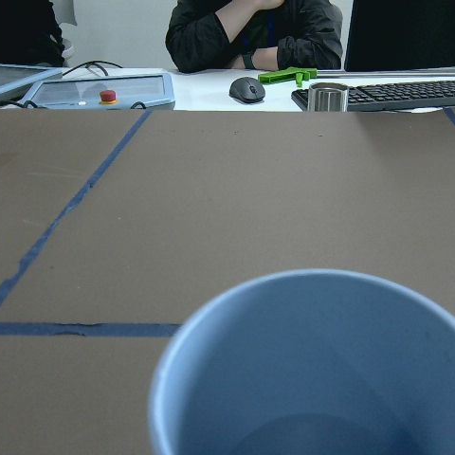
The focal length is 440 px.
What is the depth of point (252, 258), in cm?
31.3
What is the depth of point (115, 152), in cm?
47.3
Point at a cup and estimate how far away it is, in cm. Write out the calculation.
Position in the image: (326, 95)
Edges: (308, 97), (347, 97)
Size in pixels = 347 - 308 = 39 px
Real size ~ 5.5 cm
Depth = focal length * real size / size in pixels = 440 * 5.5 / 39 = 62.1 cm
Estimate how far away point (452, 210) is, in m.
0.372
